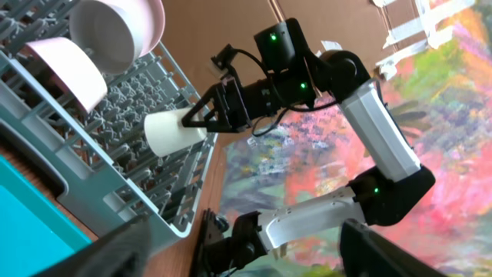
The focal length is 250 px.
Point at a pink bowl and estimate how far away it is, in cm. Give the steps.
Position in the image: (78, 76)
Edges: (54, 80), (85, 55)
Span in the image = √((85 − 54)² + (80 − 55)²) = 40 px
Physical span ≈ 5.5 cm
Distance = focal length × physical span ÷ span in the image = 250 × 5.5 ÷ 40 = 34.4 cm
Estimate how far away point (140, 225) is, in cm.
8.6
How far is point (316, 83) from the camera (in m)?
0.38
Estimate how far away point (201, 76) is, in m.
0.90
